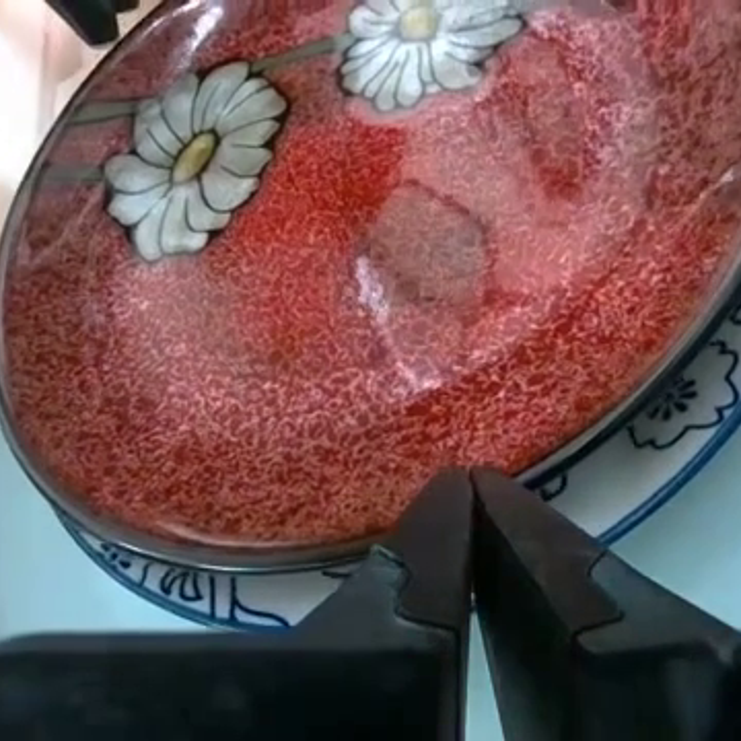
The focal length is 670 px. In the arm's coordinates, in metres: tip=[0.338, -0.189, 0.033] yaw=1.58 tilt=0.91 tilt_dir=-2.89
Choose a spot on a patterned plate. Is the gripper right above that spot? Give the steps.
Patterned plate: at (647, 462)
Going straight down, the gripper lands at: (510, 549)
Offset right in the picture ≈ 0.029 m
Offset up in the picture ≈ 0.011 m
Picture right, in the arm's axes = (cos(yaw), sin(yaw)) = (cos(1.58), sin(1.58)) = (-0.009, 1.000)
Picture up, in the arm's axes = (-sin(yaw), cos(yaw)) = (-1.000, -0.009)
Move = offset right × picture right + offset up × picture up = 0.029 × (-0.009, 1.000) + 0.011 × (-1.000, -0.009) = (-0.011, 0.029) m
Goal = tip + move = (0.338, -0.189) + (-0.011, 0.029) = (0.327, -0.160) m
Length of the move = √((-0.011)² + 0.029²) = 0.031 m
Lined up (within 0.02 m)? 0.031 ≥ 0.02, so no
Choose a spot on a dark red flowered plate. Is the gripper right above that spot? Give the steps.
Dark red flowered plate: at (392, 225)
Going straight down, the gripper lands at: (510, 549)
Offset right in the picture ≈ -0.020 m
Offset up in the picture ≈ 0.079 m
Picture right, in the arm's axes = (cos(yaw), sin(yaw)) = (cos(1.58), sin(1.58)) = (-0.009, 1.000)
Picture up, in the arm's axes = (-sin(yaw), cos(yaw)) = (-1.000, -0.009)
Move = offset right × picture right + offset up × picture up = -0.020 × (-0.009, 1.000) + 0.079 × (-1.000, -0.009) = (-0.079, -0.021) m
Goal = tip + move = (0.338, -0.189) + (-0.079, -0.021) = (0.259, -0.210) m
Length of the move = √((-0.079)² + (-0.021)²) = 0.082 m
Lined up (within 0.02 m)? 0.082 ≥ 0.02, so no
